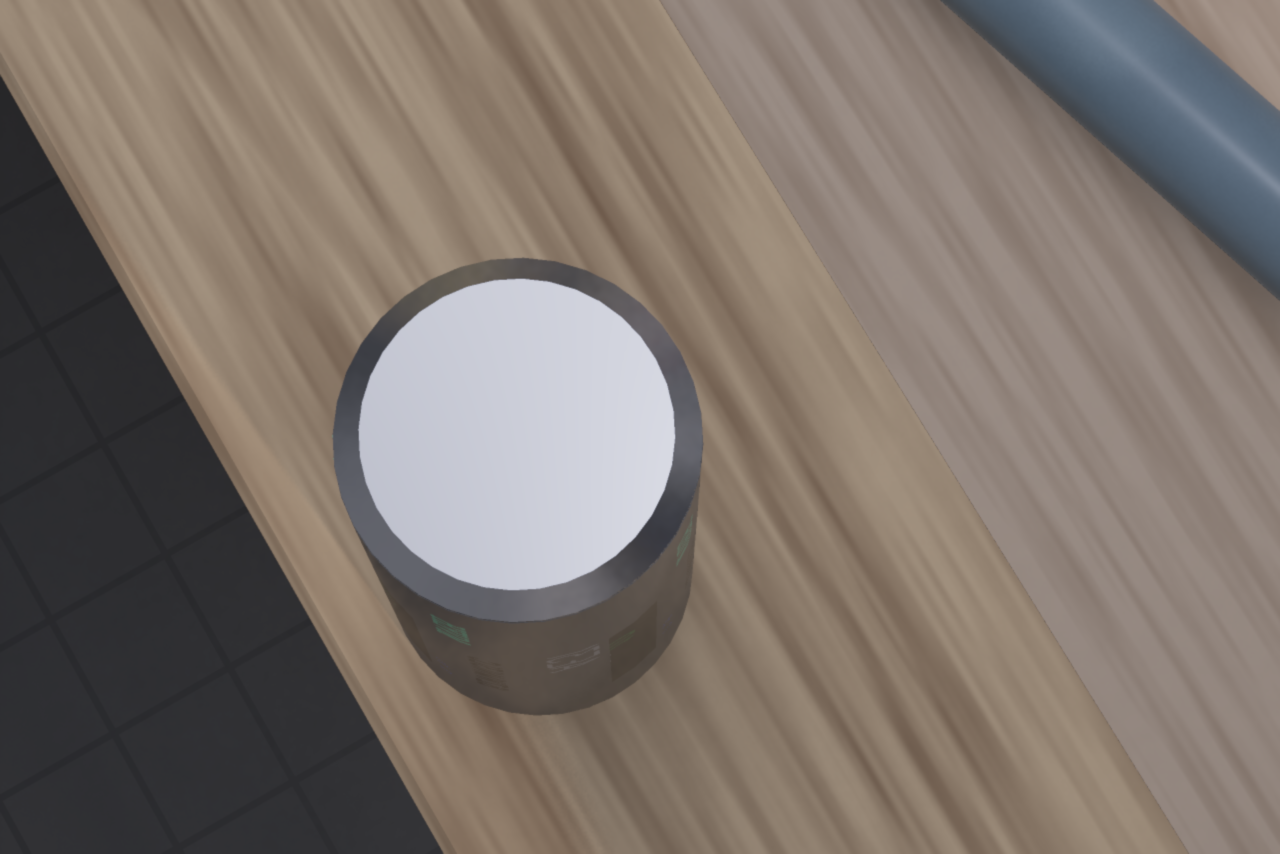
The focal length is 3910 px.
[request] Does the can at (525, 480) fall at a range of less than 100 centimeters from the camera? Write 1 for yes and 0 for no.
[reply] 1
[request] Where along the depth axis is point (47, 659), counting from the camera? Roughly is fine.
[reply] 148 centimeters
[request] How far from point (355, 547) is the can at (525, 480)? Roughly is fine.
[reply] 14 centimeters
[request] How far off is point (747, 458) from whoever took this picture? Roughly is fine.
[reply] 69 centimeters
[request] What distance separates point (95, 175) from the camera? Roughly is fine.
[reply] 70 centimeters
